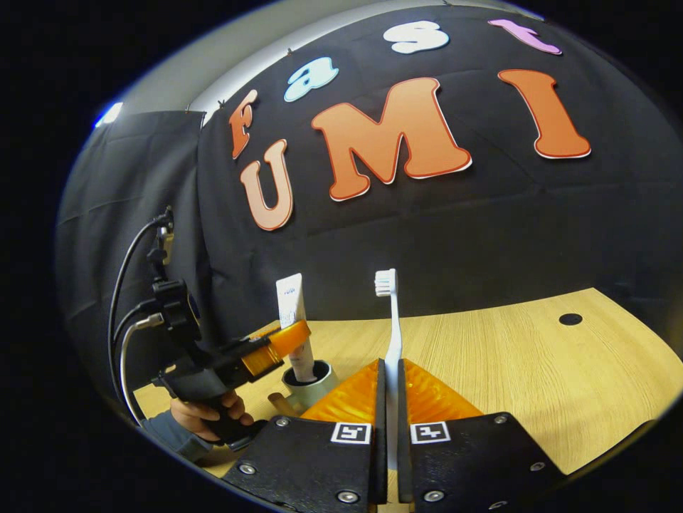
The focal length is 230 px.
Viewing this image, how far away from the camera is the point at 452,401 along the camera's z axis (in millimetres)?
77

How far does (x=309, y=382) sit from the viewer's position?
276 millimetres

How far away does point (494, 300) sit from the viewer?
452 millimetres

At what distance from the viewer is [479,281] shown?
18.14 inches

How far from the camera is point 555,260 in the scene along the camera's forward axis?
1.125ft

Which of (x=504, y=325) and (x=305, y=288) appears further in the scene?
(x=305, y=288)

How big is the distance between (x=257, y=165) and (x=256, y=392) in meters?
0.81

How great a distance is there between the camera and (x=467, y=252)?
45.8cm

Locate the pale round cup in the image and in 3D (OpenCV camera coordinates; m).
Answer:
(311, 388), at (-0.049, 0.192, 0.251)

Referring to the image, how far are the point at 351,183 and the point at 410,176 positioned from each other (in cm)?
15.5

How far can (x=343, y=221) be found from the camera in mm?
610

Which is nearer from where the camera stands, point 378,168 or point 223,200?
point 378,168

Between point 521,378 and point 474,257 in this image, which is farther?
point 474,257

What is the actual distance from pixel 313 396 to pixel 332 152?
24.29 inches

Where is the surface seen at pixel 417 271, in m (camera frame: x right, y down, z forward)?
(0.187, 0.043, 0.538)

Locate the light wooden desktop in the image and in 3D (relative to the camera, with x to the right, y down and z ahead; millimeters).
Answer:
(535, 370), at (275, 196, 203)

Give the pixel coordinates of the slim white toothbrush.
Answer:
(395, 344)

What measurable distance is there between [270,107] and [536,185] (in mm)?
923

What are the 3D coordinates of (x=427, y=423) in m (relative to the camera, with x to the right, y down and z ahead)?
(0.028, 0.072, 0.059)

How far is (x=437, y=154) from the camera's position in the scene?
42.9cm
